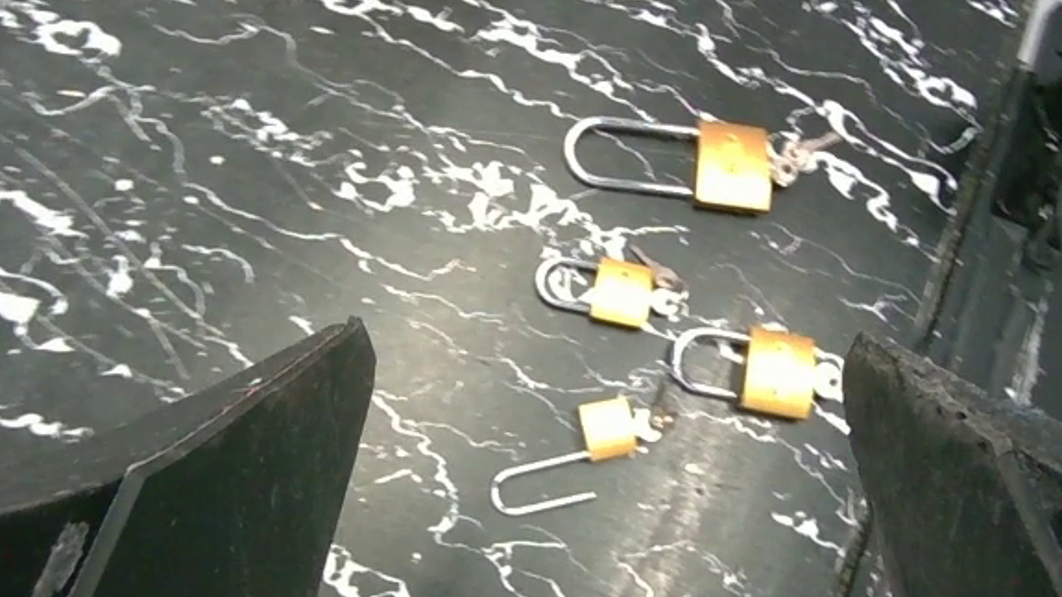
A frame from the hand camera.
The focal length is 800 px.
How wide is the small yellow lock at x=732, y=187, so I know how far to open the claw? [centimetres]
Answer:
Approximately 5 cm
Range to the small yellow lock at x=732, y=187? [centimetres]
Answer:
Approximately 49 cm
